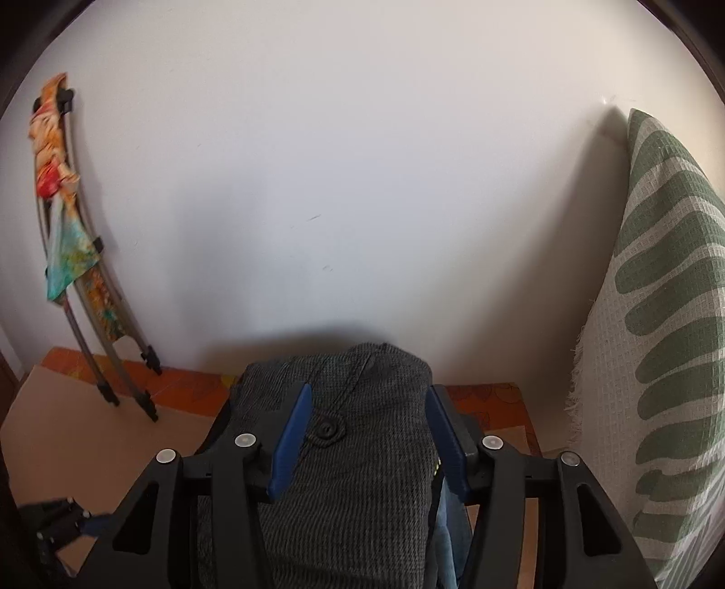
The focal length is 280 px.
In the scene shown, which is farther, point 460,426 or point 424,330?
point 424,330

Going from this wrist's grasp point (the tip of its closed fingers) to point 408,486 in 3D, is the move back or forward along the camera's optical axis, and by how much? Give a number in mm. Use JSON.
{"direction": "forward", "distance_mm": 29}

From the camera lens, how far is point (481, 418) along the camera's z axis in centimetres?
33.7

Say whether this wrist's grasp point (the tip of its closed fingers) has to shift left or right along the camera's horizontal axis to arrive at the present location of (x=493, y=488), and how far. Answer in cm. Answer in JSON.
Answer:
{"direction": "right", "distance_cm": 3.1}

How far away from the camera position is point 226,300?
0.284m

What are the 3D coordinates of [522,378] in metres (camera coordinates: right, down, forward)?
(0.223, 0.093, 0.344)

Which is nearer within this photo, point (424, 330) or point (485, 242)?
point (485, 242)

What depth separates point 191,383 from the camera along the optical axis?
0.362 m

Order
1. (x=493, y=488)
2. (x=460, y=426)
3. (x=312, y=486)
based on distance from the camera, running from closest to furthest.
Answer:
(x=493, y=488) → (x=460, y=426) → (x=312, y=486)

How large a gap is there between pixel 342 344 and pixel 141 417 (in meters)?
0.331

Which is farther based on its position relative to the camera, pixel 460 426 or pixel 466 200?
pixel 466 200

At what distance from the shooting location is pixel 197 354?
1.132 feet

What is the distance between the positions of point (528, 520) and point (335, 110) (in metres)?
0.435

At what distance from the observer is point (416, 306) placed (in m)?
0.280

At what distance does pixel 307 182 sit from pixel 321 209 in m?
0.026

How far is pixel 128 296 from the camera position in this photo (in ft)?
0.940

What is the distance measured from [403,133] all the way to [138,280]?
0.346m

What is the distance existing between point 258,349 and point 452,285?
23.7 cm

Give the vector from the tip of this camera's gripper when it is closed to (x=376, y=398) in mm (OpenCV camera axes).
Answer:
(8, 34, 94)

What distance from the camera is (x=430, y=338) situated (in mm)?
305

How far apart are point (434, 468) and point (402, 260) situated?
6.93 inches

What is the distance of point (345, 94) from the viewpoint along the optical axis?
0.166m

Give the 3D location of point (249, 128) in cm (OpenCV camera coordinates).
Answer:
(-9.5, -15.2, 18.1)

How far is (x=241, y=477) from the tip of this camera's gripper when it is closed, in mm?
79

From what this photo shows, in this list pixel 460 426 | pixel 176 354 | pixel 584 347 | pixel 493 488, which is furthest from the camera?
pixel 176 354

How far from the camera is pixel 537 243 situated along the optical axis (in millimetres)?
230

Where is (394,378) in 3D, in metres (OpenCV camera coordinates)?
(0.026, 0.056, 0.235)
